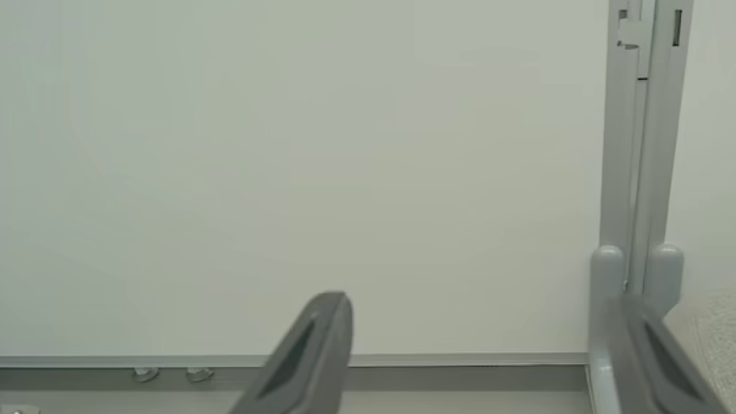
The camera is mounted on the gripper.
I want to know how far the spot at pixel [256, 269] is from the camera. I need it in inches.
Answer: 33.1 in
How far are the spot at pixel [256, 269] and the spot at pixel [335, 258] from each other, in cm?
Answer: 10.7 cm
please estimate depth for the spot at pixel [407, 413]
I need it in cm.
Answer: 85.3 cm
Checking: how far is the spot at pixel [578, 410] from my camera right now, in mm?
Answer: 802 mm
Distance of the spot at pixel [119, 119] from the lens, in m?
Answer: 0.791 m
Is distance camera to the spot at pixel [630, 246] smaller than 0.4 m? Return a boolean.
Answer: false
